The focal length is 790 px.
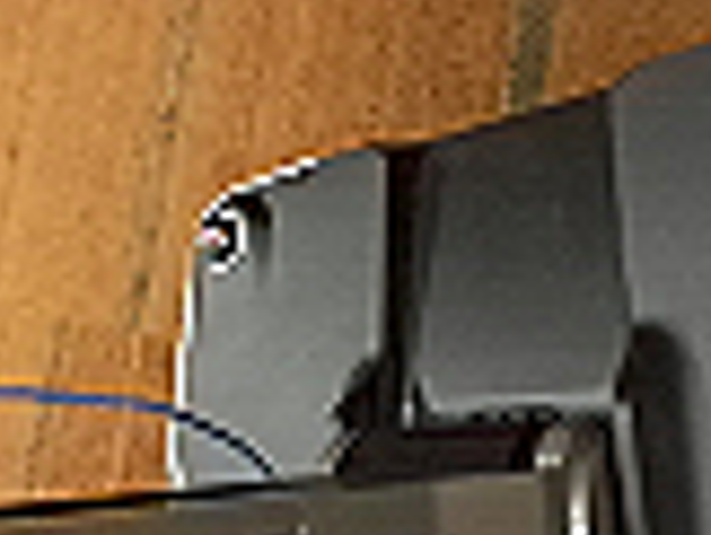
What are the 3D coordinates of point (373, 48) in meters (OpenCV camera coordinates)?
(0.023, -0.280, 1.000)

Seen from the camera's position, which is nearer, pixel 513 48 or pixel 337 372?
pixel 337 372

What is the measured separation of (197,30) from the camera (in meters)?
1.228

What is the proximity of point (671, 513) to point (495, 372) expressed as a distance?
16.6 cm

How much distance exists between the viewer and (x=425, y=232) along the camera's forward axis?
0.631 m

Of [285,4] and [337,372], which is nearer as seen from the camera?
[337,372]

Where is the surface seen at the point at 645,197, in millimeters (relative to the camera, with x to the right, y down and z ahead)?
(182, -44, 482)

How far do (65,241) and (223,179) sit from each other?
391mm

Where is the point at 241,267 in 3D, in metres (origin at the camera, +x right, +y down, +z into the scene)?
(-0.098, 0.000, 0.706)

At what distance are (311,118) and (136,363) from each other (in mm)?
462

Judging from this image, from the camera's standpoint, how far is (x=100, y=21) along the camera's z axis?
4.625 ft

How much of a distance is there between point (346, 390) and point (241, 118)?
0.648 metres

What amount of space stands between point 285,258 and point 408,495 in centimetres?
37.7

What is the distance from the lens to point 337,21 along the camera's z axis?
3.423 feet

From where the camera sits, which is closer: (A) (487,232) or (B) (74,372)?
(A) (487,232)

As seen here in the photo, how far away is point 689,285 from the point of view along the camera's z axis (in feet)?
1.483

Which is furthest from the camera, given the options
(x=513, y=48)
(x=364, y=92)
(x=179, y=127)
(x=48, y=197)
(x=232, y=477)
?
(x=48, y=197)

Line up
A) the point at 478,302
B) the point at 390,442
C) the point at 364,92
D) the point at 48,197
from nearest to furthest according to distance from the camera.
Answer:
the point at 390,442 → the point at 478,302 → the point at 364,92 → the point at 48,197

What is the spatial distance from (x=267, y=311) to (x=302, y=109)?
463mm

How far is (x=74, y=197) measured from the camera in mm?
1392

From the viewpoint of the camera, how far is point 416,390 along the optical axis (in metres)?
0.589

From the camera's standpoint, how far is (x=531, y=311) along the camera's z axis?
0.548 m

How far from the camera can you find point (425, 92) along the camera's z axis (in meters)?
0.940
